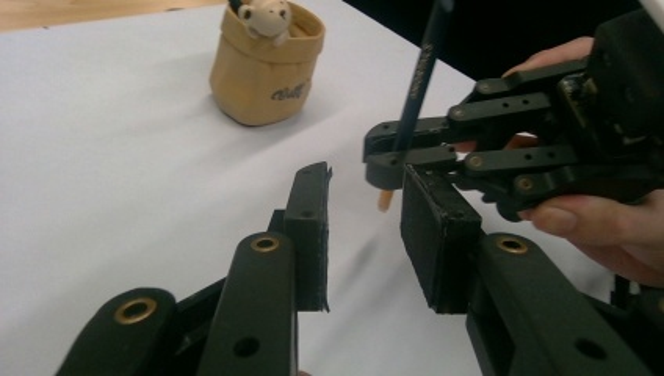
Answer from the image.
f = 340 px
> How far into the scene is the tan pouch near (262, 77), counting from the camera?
Approx. 25.0 cm
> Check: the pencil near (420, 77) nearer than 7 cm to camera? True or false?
False
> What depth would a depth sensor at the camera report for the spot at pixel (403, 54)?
Approx. 46.5 cm
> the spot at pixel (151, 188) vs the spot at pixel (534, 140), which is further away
The spot at pixel (151, 188)
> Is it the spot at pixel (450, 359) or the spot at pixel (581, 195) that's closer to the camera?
The spot at pixel (581, 195)
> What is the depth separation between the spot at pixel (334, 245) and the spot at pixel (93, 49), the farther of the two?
Approx. 5.8 cm
